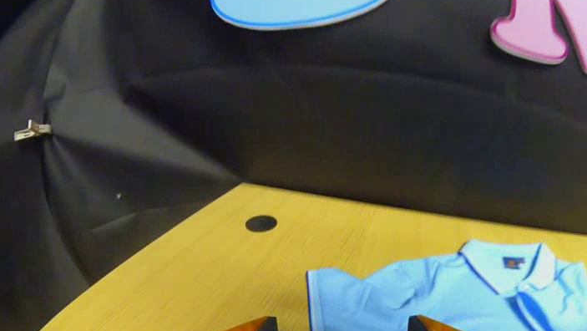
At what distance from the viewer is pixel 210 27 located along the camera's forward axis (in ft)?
1.208

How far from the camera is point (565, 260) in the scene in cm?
23.4

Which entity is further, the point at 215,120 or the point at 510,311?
the point at 215,120

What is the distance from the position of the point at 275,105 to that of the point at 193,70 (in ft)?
0.564

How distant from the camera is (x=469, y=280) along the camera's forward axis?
0.259 m

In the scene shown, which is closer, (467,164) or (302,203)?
(467,164)

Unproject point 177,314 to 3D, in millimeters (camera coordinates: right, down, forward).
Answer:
(-141, 175, 237)

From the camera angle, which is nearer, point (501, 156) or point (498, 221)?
point (501, 156)

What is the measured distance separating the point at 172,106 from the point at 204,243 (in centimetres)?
29.5

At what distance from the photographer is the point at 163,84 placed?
45.5cm

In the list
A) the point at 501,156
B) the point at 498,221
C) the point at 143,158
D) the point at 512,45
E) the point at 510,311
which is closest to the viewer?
the point at 510,311

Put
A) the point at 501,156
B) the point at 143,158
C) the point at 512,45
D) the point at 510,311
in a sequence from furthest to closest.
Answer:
1. the point at 143,158
2. the point at 501,156
3. the point at 512,45
4. the point at 510,311

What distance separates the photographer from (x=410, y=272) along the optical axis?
0.285 meters

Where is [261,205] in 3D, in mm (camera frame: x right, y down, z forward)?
(-59, 79, 483)

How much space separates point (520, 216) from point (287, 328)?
0.420 m

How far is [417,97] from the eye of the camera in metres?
0.316

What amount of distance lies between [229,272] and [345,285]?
14.5 cm

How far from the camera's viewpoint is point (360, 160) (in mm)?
414

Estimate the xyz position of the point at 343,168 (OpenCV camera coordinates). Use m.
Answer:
(0.081, 0.005, 0.439)

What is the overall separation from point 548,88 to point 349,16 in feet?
0.916

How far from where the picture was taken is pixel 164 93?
0.464 m

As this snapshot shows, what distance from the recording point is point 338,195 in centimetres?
47.9

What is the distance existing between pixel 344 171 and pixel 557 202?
382 mm
